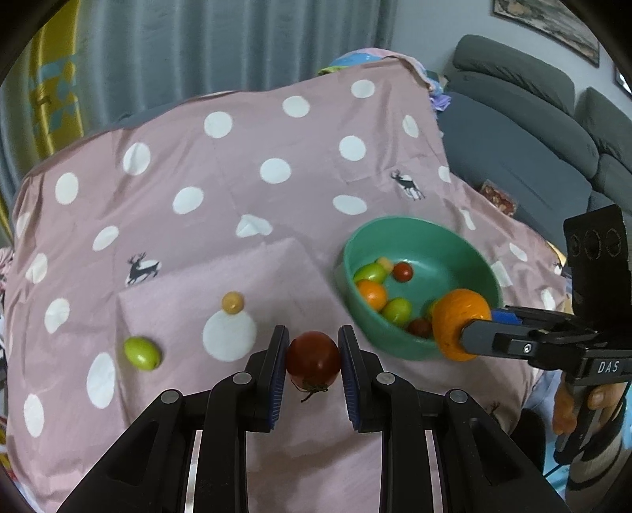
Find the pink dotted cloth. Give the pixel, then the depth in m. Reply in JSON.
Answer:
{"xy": [237, 197], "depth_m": 0.454}

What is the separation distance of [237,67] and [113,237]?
2.604ft

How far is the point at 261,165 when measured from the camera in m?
0.502

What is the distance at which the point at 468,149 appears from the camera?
58.1 centimetres

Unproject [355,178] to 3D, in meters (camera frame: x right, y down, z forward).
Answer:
(0.097, -0.211, 0.535)

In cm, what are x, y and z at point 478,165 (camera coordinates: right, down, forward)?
(49.7, -31.5, 56.2)

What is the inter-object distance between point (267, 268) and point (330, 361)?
240 millimetres

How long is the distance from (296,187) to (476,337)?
46.0cm

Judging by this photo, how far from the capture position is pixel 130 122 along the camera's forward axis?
36.5 centimetres

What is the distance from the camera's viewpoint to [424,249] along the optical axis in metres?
0.350

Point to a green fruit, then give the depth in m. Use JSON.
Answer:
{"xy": [142, 352], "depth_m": 0.213}

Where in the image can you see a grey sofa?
[533, 130]

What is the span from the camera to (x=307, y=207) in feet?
1.482

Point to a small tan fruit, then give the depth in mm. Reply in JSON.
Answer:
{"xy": [232, 302], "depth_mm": 282}

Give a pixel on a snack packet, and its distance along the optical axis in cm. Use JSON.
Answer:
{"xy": [499, 197], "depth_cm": 51.5}

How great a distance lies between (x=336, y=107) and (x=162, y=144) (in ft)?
1.430

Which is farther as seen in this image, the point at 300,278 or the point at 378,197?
the point at 378,197

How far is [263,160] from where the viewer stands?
1.655ft

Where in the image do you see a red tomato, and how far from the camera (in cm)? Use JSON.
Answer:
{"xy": [313, 358], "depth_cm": 10.1}

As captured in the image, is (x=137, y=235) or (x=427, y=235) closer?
(x=427, y=235)

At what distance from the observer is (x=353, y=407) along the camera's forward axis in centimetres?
7.5

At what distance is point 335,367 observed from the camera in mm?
103

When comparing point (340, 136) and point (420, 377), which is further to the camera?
point (340, 136)
